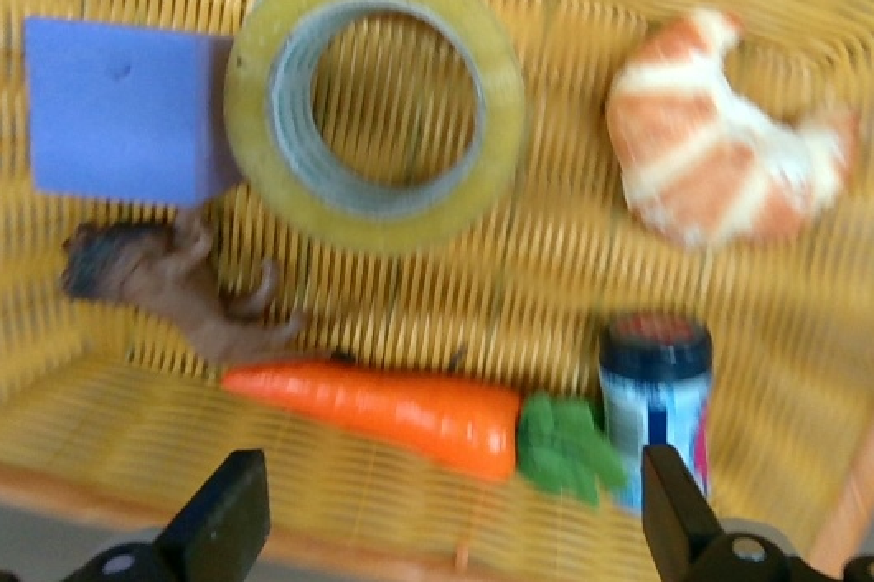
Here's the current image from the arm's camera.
Operator: Suppose the croissant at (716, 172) and the purple block at (126, 98) swapped positions. From the camera's view, which side of the croissant would the purple block at (126, 98) sit on, left or right?
Robot: right
Operator: If you number the objects in this photo along a horizontal line so that the purple block at (126, 98) gets a larger number than the croissant, do you start counting from the left or right?
Robot: right
Operator: After a left-right mirror of this image, would the tape sit in the right or left half?
Robot: right
Operator: Would the tape appear on the right or left if this photo were shown unmirrored?
Robot: left
